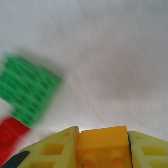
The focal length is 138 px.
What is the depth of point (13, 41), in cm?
16.3
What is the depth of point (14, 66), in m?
0.146
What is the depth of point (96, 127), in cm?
16.2
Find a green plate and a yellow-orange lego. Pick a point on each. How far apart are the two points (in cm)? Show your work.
Green plate: pixel (26, 89), depth ≈ 14.7 cm
Yellow-orange lego: pixel (102, 145), depth ≈ 7.0 cm
Gap across the image ≈ 8.5 cm
Depth gap = 14.7 - 7.0 = 7.7 cm
Straight-line distance = √(gap across the image² + depth gap²) = √(8.5² + 7.7²) = 11.5 cm
